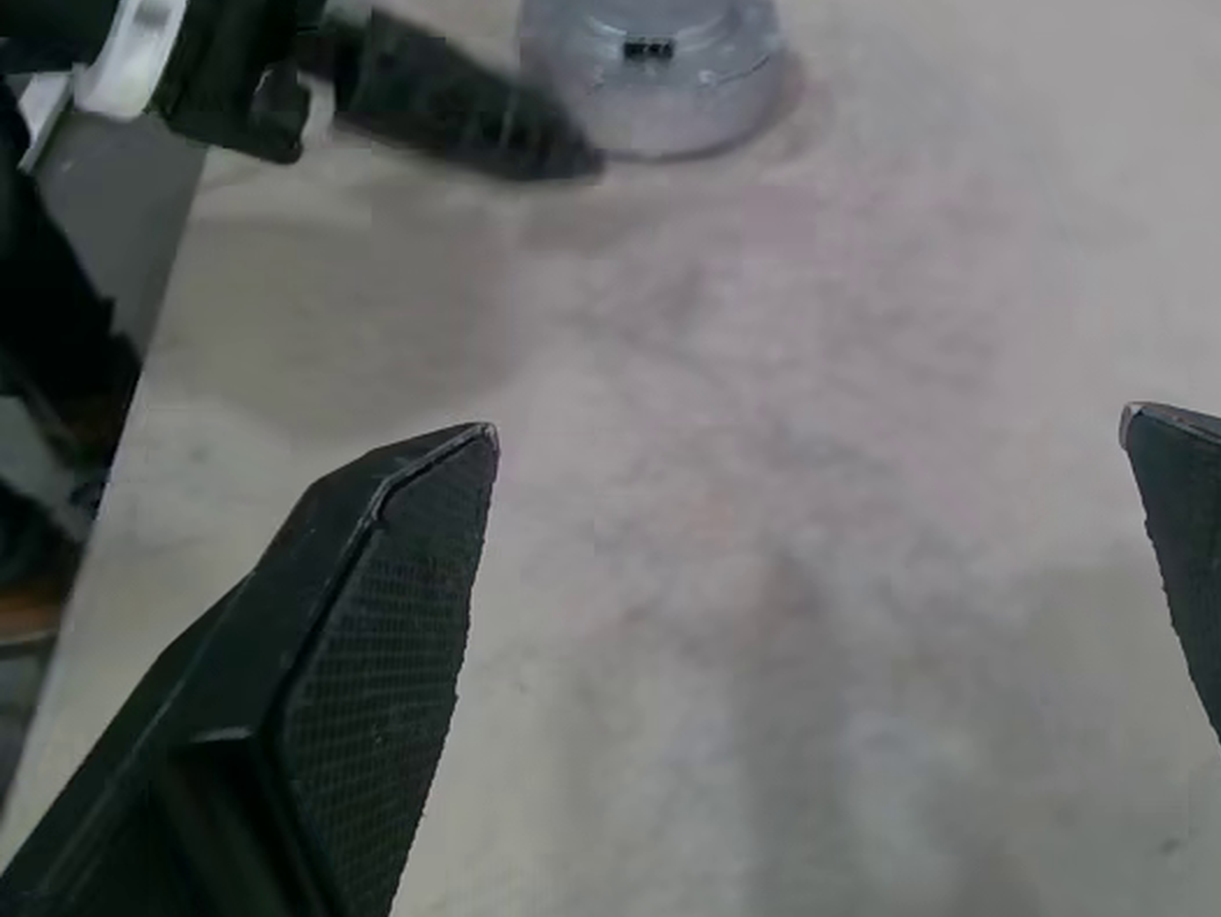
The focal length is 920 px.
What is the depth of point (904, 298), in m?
0.27
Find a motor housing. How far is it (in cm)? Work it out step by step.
Location: (655, 103)
Opposite edges: (521, 54), (790, 54)
Size in the image = 790 - 521 = 269 px
Physical size ~ 9.4 cm
Distance from the camera = focal length * physical size / size in the image = 920 * 9.4 / 269 = 32.1 cm
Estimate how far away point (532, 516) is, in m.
0.22
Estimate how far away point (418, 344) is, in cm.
25.4
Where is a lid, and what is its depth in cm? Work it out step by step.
Location: (646, 10)
Opposite edges: (518, 54), (790, 54)
Size in the image = 790 - 518 = 272 px
Physical size ~ 9.5 cm
Distance from the camera = focal length * physical size / size in the image = 920 * 9.5 / 272 = 32.1 cm
